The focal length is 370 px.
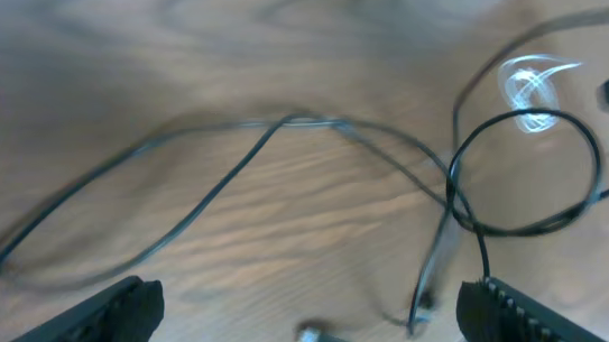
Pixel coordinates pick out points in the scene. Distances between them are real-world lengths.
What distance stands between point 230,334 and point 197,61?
233 millimetres

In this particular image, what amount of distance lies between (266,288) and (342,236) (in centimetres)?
9.2

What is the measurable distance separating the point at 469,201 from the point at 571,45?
0.541 m

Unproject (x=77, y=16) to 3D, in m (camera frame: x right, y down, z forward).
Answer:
(-0.180, -0.123, 0.290)

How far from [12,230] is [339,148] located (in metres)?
0.274

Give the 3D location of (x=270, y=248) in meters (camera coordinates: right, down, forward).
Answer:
(-0.028, 0.066, 0.311)

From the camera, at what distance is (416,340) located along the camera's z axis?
1.166ft

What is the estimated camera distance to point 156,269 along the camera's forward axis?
0.262 metres

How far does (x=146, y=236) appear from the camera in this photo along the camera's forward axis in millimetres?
266

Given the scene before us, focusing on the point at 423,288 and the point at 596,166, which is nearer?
the point at 423,288

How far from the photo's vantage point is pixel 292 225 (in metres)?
0.327

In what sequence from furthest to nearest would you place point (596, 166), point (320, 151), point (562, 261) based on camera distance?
1. point (596, 166)
2. point (562, 261)
3. point (320, 151)

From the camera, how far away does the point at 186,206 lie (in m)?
0.287

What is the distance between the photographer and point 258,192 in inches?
12.63

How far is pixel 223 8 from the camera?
365mm

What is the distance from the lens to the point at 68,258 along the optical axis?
23.9cm

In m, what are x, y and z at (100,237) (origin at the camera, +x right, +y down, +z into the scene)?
(-0.140, 0.045, 0.252)

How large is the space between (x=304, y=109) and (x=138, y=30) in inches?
6.53

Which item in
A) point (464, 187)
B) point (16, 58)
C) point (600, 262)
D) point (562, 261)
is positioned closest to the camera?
point (16, 58)

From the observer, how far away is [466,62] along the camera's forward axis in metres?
0.570

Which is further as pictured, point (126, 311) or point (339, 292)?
point (339, 292)

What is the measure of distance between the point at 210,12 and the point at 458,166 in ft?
1.151

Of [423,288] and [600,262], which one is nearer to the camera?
[423,288]
